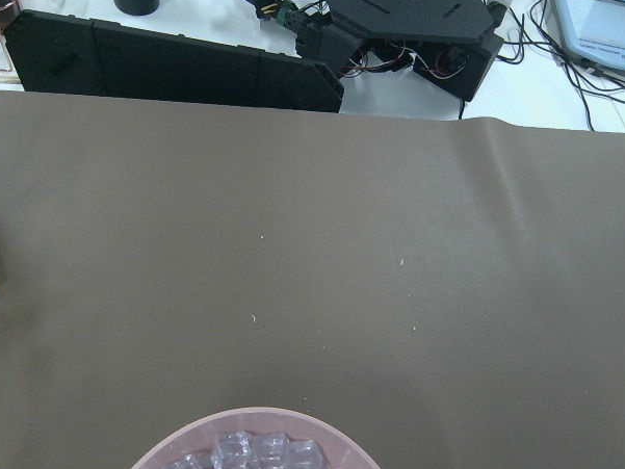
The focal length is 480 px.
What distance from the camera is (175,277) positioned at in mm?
448

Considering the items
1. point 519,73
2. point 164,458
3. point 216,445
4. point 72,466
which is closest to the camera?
point 164,458

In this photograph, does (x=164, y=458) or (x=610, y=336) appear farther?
(x=610, y=336)

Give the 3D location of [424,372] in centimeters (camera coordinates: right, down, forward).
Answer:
(10.3, 12.8, 44.6)

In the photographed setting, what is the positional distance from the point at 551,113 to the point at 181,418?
0.76 m

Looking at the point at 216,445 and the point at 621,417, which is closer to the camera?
the point at 216,445

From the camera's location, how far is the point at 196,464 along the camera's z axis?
0.32m

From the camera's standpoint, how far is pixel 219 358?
0.42 metres

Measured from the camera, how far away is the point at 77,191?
47.5cm

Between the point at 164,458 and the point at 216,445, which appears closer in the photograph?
the point at 164,458

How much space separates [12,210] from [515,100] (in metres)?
0.76

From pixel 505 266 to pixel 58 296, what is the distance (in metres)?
0.44

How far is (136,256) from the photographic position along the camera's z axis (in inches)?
17.81

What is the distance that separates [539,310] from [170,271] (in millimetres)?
373

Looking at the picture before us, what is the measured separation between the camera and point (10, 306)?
1.341 ft

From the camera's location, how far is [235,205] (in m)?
0.50

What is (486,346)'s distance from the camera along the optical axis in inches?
18.50

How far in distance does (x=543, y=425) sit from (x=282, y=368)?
244 mm

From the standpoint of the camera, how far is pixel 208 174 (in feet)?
1.68

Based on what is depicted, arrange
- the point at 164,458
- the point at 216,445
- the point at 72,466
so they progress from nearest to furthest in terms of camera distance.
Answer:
the point at 164,458 → the point at 216,445 → the point at 72,466

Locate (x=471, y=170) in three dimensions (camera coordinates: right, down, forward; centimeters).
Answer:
(19.0, -7.7, 58.3)

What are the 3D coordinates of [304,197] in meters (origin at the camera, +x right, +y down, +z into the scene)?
(-0.009, -0.040, 0.520)

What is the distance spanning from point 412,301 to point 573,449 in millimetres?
193
